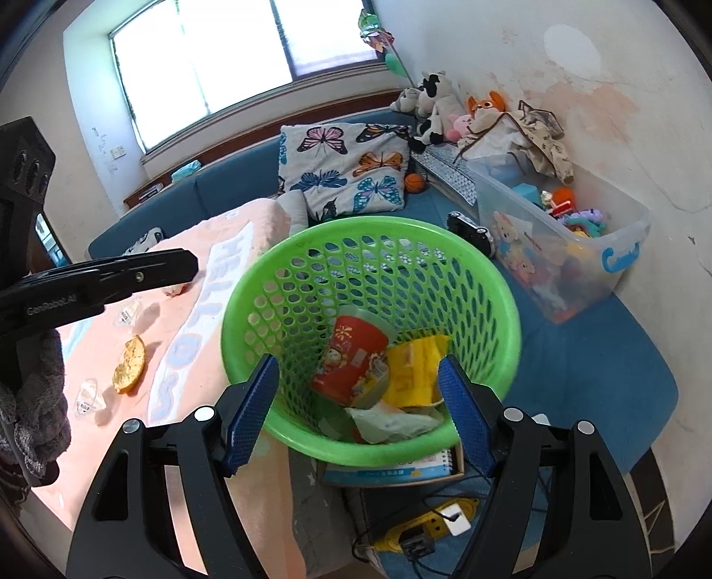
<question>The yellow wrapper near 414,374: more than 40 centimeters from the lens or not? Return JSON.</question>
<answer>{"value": false}</answer>
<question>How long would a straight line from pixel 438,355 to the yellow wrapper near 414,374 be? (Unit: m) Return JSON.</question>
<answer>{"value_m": 0.037}</answer>
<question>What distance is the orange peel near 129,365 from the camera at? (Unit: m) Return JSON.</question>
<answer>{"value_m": 0.255}</answer>
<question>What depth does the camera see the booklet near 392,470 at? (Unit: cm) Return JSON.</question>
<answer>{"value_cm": 33.1}</answer>
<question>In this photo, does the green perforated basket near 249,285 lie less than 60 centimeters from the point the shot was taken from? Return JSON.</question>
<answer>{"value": true}</answer>
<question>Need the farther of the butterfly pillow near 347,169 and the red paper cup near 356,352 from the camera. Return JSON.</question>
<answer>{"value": "butterfly pillow"}</answer>
